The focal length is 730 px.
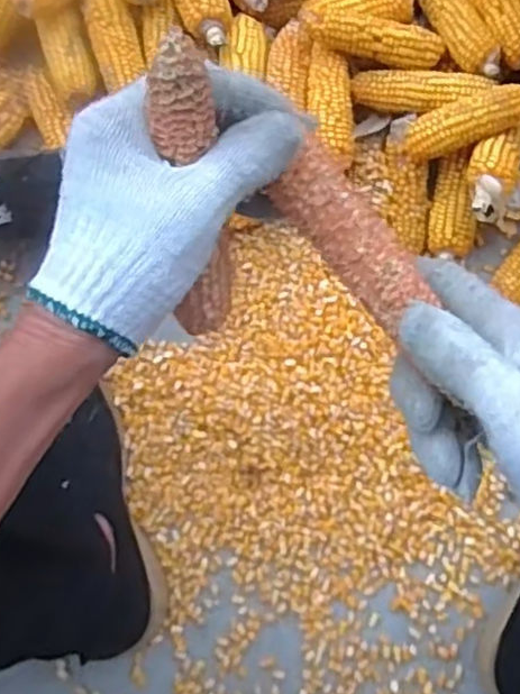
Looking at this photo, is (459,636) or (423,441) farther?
(459,636)

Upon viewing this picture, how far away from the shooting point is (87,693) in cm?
79.2

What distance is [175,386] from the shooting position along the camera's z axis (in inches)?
30.85

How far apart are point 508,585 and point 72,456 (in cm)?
43.7

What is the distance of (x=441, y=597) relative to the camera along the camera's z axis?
0.762m

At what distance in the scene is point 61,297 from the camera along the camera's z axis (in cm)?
30.9

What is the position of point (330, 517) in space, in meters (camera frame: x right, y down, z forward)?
(0.073, 0.161, 0.770)

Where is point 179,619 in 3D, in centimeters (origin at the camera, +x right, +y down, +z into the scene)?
(-7.4, 25.3, 78.6)

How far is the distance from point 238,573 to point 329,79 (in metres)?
0.500

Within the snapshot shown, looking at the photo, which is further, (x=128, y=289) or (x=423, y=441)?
(x=423, y=441)

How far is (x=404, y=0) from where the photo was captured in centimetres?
69.8

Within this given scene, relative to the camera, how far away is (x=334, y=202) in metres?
0.328

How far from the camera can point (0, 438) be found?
1.029 ft

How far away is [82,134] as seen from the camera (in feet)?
1.001

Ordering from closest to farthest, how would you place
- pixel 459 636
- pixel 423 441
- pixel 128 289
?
pixel 128 289 < pixel 423 441 < pixel 459 636

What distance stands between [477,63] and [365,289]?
18.69 inches

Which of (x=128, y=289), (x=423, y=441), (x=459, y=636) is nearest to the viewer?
(x=128, y=289)

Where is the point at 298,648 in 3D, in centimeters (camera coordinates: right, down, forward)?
(4.1, 28.0, 77.6)

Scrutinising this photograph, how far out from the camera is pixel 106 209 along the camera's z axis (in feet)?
0.993

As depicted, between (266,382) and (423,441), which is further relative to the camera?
(266,382)

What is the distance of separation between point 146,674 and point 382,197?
1.691 feet

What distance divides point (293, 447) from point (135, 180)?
0.500 m

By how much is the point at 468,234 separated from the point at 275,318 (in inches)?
8.66
